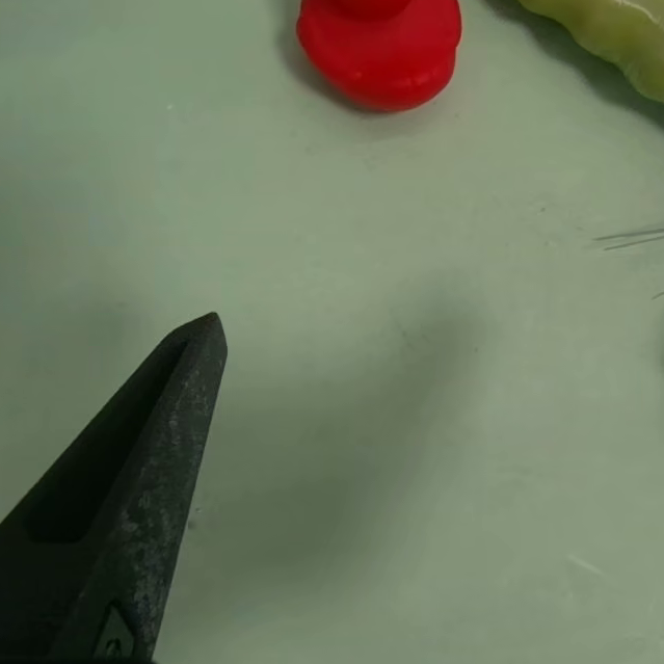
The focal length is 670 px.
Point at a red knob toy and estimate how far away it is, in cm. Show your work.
Position in the image: (379, 36)
Opposite edges: (301, 46), (457, 46)
Size in the image = 457 - 301 = 156 px
Actual size ≈ 4.4 cm
Depth = focal length × actual size / size in the image = 670 × 4.4 / 156 = 18.9 cm
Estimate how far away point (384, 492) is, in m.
0.192
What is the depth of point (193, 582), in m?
0.182
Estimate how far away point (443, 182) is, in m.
0.204
